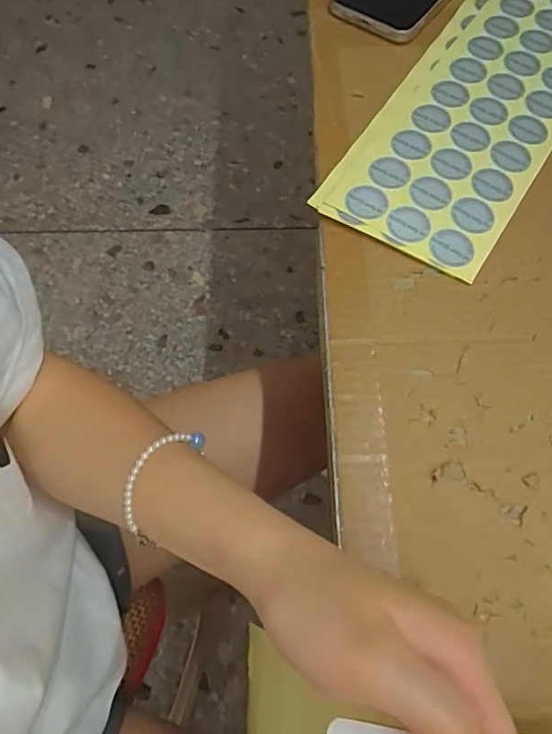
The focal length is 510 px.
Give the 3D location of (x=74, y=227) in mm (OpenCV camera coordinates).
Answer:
(-472, -330, 1194)

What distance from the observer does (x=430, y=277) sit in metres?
0.292

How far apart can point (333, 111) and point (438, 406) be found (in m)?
0.216

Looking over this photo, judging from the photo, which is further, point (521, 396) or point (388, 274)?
point (388, 274)

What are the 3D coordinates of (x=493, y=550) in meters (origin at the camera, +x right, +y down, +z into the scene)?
(0.100, 0.083, 0.239)

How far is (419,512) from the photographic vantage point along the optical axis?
0.809 ft

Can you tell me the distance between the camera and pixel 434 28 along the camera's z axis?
1.199 ft

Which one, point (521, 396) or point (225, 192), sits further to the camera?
point (225, 192)

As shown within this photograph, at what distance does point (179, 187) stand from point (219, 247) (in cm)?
19.2

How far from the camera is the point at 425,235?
0.974ft

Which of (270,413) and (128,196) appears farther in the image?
(128,196)

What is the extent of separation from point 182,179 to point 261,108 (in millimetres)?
296

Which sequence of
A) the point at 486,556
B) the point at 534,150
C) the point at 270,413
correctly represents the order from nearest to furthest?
the point at 486,556, the point at 534,150, the point at 270,413

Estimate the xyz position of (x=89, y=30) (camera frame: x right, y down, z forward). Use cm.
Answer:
(-52.9, -95.5, 140.0)

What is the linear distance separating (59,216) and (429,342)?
1143 mm

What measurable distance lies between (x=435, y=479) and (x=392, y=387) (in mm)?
50

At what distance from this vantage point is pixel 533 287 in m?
0.288

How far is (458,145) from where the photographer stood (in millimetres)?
320

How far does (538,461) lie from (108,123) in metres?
1.339

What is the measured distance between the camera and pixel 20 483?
0.267m

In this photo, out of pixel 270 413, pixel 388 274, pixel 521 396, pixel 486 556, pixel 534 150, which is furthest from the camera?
pixel 270 413

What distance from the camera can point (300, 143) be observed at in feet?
3.996

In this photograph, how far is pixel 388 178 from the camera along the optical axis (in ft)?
1.021
